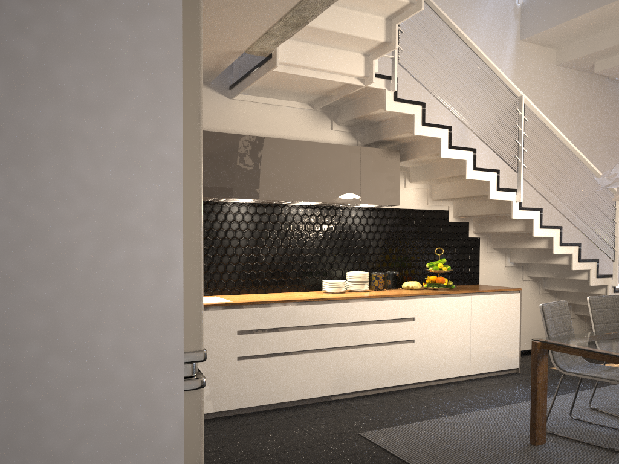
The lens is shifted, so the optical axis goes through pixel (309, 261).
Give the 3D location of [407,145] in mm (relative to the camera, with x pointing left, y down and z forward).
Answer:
(-946, -1119, 5155)

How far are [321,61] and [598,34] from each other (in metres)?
3.95

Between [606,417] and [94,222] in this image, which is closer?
[94,222]

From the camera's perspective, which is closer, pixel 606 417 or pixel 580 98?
pixel 606 417

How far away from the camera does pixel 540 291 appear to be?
656cm

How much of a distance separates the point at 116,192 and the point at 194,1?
0.31m

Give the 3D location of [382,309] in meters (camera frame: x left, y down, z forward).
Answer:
(-0.65, 0.42, 4.77)

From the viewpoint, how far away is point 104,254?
1.50ft

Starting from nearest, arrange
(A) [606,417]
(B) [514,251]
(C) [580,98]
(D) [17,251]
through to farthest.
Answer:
(D) [17,251] → (A) [606,417] → (B) [514,251] → (C) [580,98]

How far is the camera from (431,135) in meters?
4.60

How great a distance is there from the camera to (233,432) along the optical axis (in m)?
3.81

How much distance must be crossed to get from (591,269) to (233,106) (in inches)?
159

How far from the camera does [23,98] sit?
0.42 meters

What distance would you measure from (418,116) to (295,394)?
100 inches

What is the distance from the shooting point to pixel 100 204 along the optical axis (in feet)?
1.49

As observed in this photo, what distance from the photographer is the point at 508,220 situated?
556 cm

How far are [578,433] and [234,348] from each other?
101 inches

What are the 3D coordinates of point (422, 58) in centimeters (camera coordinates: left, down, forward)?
(-94, -169, 447)

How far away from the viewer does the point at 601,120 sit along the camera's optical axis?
702cm

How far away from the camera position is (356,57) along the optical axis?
4.17 metres

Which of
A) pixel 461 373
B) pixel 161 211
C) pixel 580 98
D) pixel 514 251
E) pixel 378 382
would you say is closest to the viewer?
pixel 161 211

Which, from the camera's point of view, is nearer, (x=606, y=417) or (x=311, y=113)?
(x=606, y=417)

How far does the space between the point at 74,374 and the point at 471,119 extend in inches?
188
